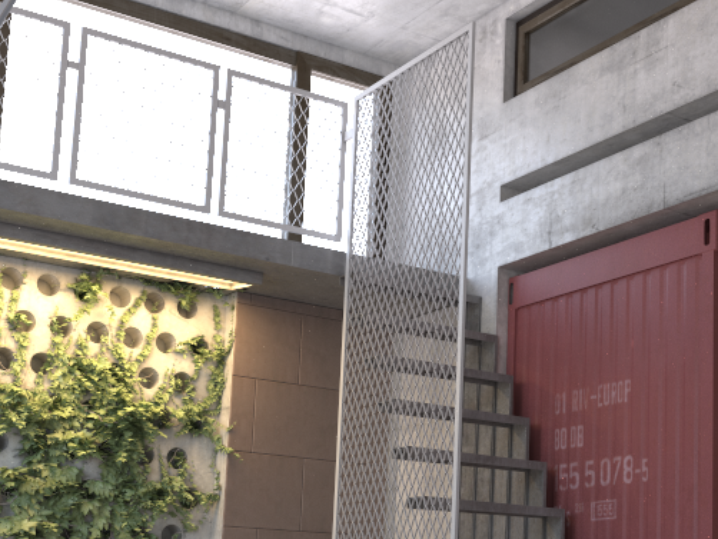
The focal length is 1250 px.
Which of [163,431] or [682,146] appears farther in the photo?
[163,431]

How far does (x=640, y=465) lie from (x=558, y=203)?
1806mm

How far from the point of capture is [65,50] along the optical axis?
752cm

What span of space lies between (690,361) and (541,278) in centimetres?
152

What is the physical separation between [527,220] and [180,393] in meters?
2.56

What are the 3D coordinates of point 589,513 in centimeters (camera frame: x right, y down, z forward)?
(135, 143, 717)

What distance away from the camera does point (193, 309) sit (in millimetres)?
8722

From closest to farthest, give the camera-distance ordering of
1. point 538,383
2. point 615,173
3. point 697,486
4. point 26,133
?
point 697,486 < point 615,173 < point 538,383 < point 26,133

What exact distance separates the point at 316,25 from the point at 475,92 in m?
1.29

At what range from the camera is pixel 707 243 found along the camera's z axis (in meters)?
7.15

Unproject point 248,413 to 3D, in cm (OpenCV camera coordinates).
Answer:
(-74, 97, 847)

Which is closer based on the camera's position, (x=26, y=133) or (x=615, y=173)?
(x=615, y=173)

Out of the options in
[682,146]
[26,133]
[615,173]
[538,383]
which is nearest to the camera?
[682,146]

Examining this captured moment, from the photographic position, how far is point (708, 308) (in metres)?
6.60

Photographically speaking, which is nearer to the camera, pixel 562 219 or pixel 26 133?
pixel 562 219

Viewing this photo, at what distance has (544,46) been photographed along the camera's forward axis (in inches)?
333

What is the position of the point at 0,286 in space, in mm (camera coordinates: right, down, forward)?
(-2185, 126, 8052)

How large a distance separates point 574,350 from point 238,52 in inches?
133

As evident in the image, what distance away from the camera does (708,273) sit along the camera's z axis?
6.65 m

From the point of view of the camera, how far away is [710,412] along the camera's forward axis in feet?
21.1

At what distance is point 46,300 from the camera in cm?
818

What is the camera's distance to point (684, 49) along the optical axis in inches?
277

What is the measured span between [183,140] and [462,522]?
127 inches
